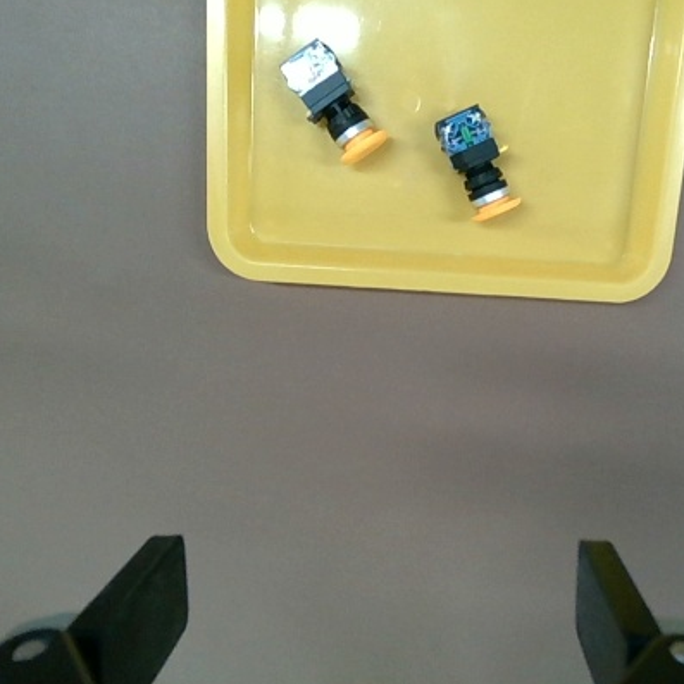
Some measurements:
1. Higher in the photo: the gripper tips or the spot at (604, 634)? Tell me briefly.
In the photo, the gripper tips appear higher than the spot at (604, 634).
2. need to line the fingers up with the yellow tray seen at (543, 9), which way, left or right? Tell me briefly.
Right, that's it.
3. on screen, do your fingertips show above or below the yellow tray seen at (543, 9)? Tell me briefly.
The fingertips appear below the yellow tray seen at (543, 9) in the picture.
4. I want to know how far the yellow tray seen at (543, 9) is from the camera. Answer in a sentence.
Its depth is about 0.473 m.
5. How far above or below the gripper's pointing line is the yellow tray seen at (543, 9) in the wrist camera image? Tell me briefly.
Approximately 0.238 m up.
